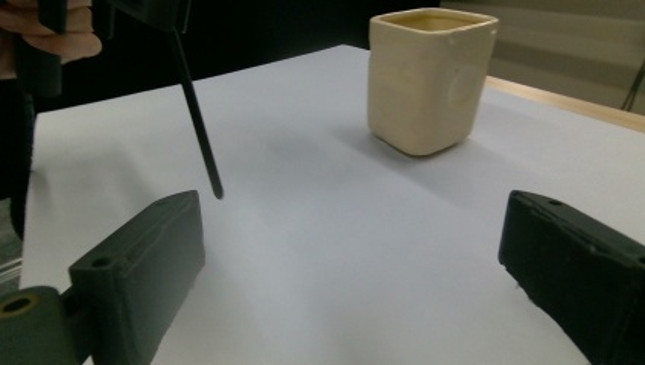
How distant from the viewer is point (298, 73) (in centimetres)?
50.9

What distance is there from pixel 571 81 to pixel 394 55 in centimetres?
133.2

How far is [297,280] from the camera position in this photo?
19.8 centimetres

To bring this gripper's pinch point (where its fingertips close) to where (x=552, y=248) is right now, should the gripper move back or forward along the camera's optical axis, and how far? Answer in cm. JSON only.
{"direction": "back", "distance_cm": 3.8}

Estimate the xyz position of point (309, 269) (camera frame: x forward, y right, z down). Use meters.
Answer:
(0.204, -0.008, 0.054)

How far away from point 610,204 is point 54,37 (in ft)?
1.31

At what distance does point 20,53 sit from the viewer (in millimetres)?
214

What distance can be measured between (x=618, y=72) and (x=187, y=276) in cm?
151.6

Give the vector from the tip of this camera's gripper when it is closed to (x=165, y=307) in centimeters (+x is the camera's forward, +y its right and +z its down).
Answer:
(-4.3, -4.2, 2.0)

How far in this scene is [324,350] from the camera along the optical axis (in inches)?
6.43

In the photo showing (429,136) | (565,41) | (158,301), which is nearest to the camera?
(158,301)

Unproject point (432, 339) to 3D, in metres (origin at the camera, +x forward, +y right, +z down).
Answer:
(0.164, 0.055, 0.079)

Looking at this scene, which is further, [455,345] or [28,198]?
[28,198]

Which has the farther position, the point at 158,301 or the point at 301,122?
the point at 301,122

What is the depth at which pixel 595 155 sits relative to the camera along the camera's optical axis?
286mm

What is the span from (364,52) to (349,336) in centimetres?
52.4

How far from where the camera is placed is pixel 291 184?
0.28 metres

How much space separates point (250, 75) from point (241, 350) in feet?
1.44

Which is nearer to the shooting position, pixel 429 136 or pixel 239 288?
pixel 239 288

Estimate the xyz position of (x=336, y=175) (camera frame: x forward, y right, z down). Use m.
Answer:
(0.284, 0.013, -0.005)

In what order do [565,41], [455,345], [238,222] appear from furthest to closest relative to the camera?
[565,41]
[238,222]
[455,345]

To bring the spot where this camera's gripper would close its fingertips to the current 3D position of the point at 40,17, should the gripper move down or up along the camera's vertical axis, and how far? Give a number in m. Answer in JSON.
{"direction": "up", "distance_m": 0.094}

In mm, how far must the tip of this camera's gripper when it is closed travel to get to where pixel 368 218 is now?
130

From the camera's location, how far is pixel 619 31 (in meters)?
1.07

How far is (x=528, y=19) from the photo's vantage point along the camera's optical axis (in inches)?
49.41

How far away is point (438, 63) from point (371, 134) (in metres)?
0.11

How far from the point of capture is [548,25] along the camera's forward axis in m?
1.22
